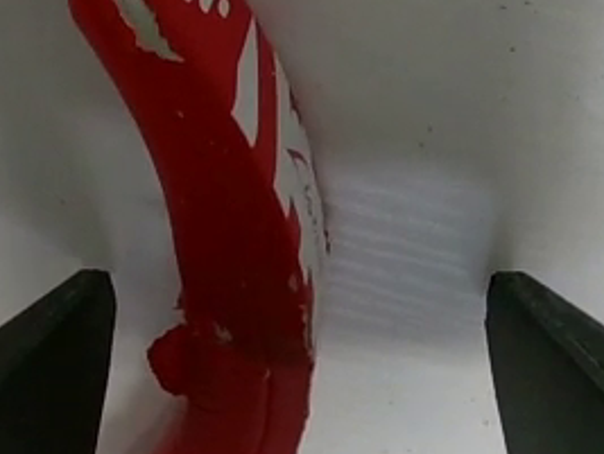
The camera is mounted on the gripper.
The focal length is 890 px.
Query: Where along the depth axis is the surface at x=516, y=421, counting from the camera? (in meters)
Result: Its depth is about 0.132 meters.
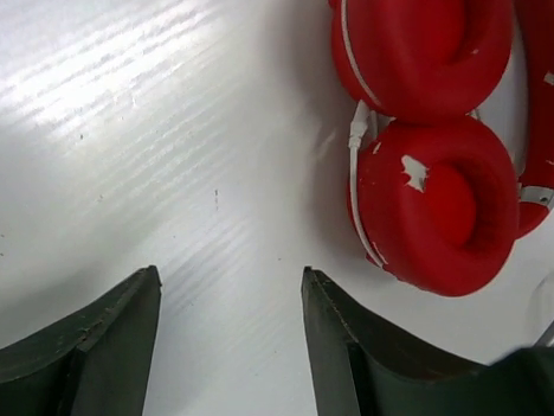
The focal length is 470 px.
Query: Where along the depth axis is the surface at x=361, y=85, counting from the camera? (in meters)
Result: Its depth is about 0.189 meters.
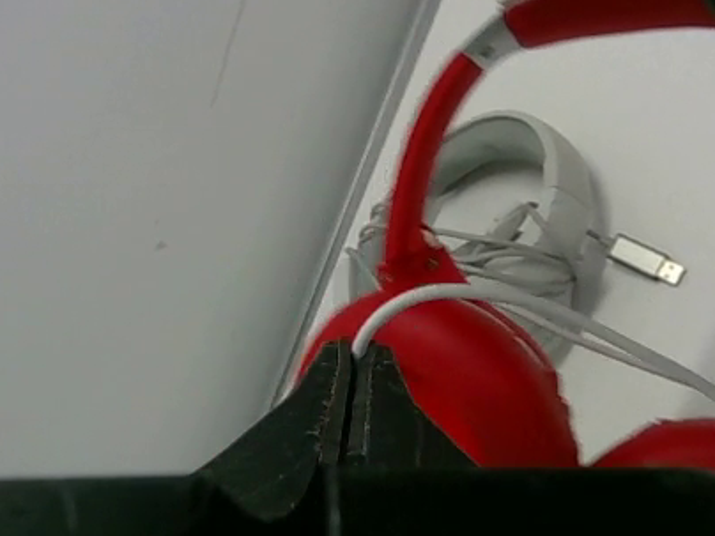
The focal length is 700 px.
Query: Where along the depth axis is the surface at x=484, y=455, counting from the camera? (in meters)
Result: Its depth is about 0.171 meters.
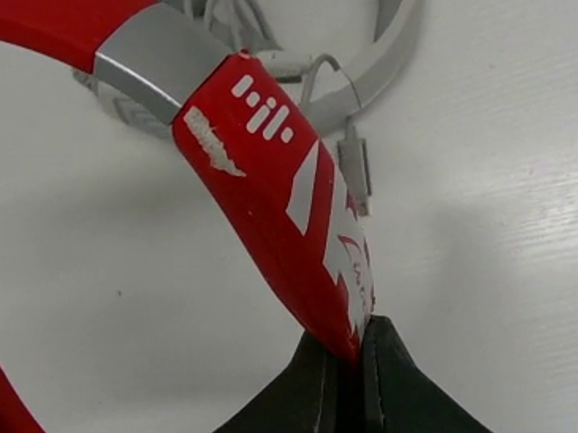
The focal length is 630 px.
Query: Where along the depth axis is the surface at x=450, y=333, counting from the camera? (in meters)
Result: Its depth is about 0.368 meters.
